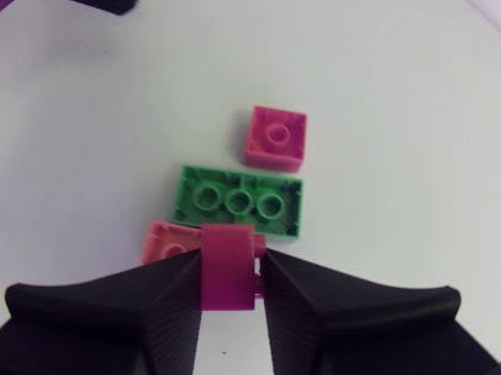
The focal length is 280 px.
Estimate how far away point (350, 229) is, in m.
0.153
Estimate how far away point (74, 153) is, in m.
0.171
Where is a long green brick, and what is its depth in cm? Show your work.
Pixel: (222, 196)
Edges: (177, 194), (300, 209)
Apparent size = sqrt((300 - 177)^2 + (209 - 194)^2) = 124 px
Physical size: about 6.4 cm
Depth = focal length * physical size / apparent size = 280 * 6.4 / 124 = 14.5 cm
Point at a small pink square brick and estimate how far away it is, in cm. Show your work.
Pixel: (278, 125)
Edges: (248, 135), (304, 144)
Apparent size = sqrt((304 - 248)^2 + (144 - 135)^2) = 57 px
Physical size: about 3.2 cm
Depth = focal length * physical size / apparent size = 280 * 3.2 / 57 = 15.7 cm
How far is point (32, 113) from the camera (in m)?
0.185
